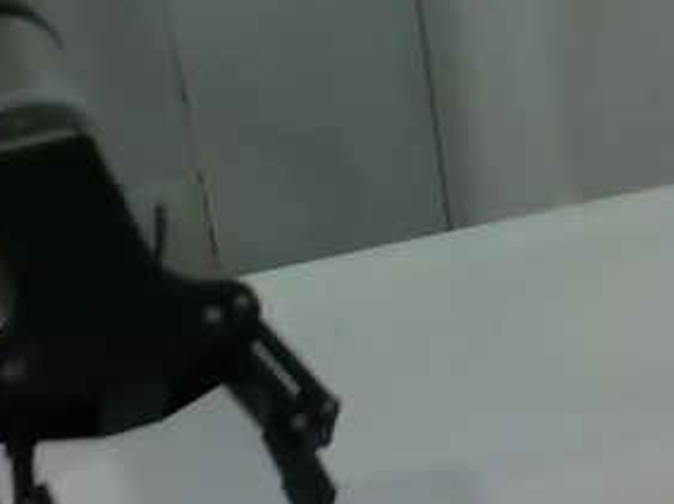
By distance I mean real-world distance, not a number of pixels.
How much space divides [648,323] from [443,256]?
14.0cm

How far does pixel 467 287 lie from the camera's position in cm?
73.8

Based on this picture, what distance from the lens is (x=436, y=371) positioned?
65.5 centimetres

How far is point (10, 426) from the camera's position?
1.311 ft

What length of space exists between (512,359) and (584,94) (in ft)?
2.390

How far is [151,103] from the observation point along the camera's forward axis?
1.807 m

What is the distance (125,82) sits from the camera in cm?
178.7

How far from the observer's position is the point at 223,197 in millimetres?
1884

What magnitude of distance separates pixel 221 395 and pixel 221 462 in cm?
6.0

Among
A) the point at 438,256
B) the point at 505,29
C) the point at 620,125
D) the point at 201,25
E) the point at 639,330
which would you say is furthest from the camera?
the point at 201,25

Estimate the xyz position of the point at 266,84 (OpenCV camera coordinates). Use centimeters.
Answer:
(-9.0, -21.3, 183.4)

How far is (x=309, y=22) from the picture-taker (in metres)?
1.812

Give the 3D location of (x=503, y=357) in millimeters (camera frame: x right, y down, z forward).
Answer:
(76, 48, 660)

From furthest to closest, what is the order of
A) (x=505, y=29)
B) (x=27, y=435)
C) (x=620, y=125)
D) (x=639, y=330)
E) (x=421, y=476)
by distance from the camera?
(x=505, y=29) > (x=620, y=125) > (x=639, y=330) > (x=421, y=476) > (x=27, y=435)

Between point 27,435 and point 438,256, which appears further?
point 438,256

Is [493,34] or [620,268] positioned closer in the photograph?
[620,268]

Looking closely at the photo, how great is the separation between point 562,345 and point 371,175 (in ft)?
4.070

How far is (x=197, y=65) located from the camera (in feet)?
5.956

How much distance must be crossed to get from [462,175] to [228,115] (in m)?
0.310

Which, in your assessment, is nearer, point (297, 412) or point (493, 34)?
point (297, 412)

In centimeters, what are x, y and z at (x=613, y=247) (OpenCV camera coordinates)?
(14.6, -0.3, 76.8)

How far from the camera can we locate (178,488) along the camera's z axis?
22.92 inches

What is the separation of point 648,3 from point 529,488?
2.310 ft
